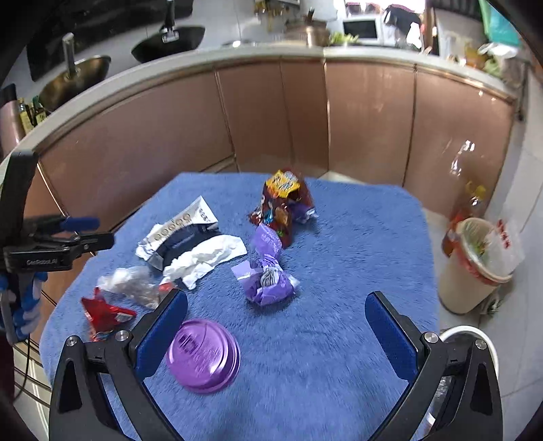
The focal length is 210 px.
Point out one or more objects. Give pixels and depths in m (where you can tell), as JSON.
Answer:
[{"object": "purple lid", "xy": [203, 359], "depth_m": 0.162}, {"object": "white bowl", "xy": [495, 354]}, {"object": "beige bin", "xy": [475, 267]}, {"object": "purple wrapper", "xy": [267, 281], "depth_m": 0.203}]

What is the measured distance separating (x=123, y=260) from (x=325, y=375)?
0.362 m

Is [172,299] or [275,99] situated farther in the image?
[275,99]

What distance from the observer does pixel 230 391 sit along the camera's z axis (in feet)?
0.503

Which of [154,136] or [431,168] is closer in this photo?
[154,136]

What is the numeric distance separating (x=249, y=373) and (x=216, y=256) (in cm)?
15.7

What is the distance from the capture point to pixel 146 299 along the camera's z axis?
0.223 metres

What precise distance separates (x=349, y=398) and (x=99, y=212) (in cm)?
65.0

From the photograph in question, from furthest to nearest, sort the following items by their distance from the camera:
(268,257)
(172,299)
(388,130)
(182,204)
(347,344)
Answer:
(388,130)
(182,204)
(268,257)
(347,344)
(172,299)

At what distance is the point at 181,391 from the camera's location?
0.150 meters

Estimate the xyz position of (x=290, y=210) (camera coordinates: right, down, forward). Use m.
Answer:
(0.018, -0.028, 0.271)

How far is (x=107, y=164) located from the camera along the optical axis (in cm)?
39.0

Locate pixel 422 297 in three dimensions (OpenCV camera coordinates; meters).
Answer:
(0.167, 0.076, 0.190)

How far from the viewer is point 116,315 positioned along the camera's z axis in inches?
7.57

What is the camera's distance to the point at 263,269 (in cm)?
21.0

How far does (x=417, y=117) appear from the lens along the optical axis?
627mm

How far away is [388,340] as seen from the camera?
7.6cm

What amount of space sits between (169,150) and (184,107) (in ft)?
0.431
